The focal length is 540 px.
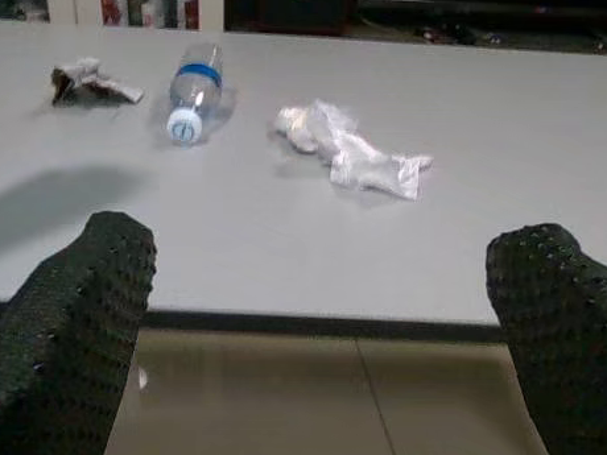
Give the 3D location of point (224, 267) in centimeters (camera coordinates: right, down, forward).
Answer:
(-5.4, 2.7, 36.3)

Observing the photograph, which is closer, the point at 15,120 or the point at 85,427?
the point at 85,427

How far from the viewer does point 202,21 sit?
4.266 feet

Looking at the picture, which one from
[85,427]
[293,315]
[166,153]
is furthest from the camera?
[166,153]

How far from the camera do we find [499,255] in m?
0.103

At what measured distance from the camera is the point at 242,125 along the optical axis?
545 mm

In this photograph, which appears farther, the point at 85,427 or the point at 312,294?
the point at 312,294

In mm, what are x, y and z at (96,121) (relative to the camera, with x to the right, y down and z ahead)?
(-209, -106, 525)

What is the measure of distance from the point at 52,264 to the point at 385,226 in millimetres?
362

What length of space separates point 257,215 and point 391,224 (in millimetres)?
106

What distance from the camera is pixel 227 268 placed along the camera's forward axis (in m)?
0.363

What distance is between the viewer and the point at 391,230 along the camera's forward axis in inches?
16.51

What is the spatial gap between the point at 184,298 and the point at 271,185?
154 mm

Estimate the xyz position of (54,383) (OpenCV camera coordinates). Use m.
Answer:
(-0.029, 0.018, 0.062)

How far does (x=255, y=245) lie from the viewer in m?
0.386

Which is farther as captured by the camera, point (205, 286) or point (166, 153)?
point (166, 153)

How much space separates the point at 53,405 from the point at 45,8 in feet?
4.888

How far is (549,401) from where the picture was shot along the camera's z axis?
8.5cm

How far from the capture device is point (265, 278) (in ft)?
1.175

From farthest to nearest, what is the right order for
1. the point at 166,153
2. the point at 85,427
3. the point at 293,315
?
the point at 166,153 > the point at 293,315 > the point at 85,427

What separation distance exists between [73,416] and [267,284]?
28.6cm

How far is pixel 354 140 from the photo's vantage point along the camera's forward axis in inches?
18.38
